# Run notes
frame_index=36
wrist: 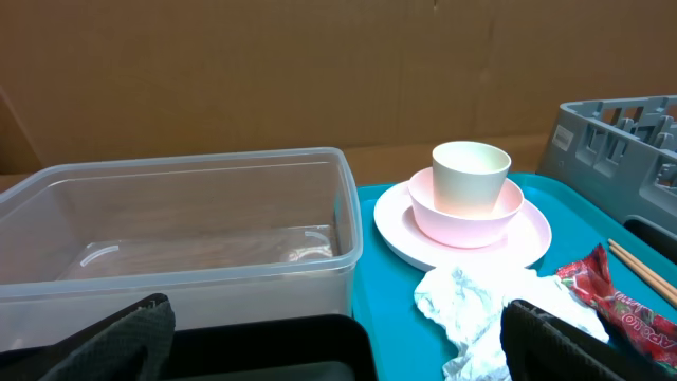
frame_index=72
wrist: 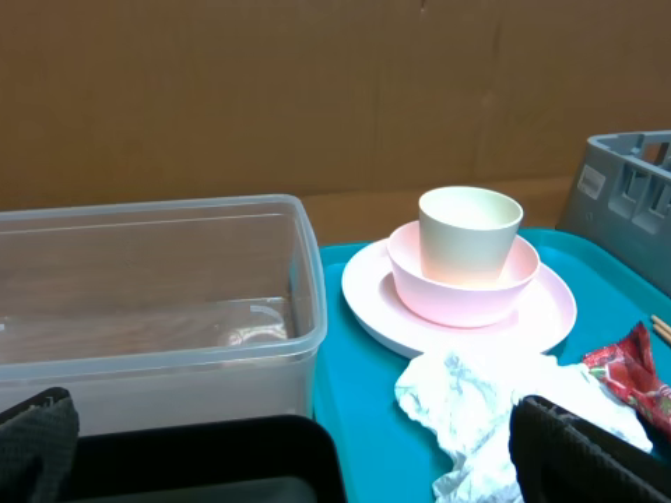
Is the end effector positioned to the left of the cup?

yes

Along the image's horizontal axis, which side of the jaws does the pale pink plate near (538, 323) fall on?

right

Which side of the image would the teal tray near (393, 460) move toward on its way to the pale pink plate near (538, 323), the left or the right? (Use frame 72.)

right

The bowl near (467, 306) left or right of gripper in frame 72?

right

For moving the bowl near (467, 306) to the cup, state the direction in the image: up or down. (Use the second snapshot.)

up

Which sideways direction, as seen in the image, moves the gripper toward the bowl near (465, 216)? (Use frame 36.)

right

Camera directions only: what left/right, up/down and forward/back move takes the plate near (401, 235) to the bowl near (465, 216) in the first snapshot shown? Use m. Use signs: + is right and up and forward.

+0.062, +0.021, -0.019

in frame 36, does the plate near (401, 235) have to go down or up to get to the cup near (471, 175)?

up

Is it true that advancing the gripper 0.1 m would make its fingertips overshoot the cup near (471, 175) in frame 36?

no

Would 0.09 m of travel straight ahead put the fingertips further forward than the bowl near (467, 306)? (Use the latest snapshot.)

no

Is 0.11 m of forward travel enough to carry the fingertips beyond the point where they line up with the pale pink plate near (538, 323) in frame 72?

no

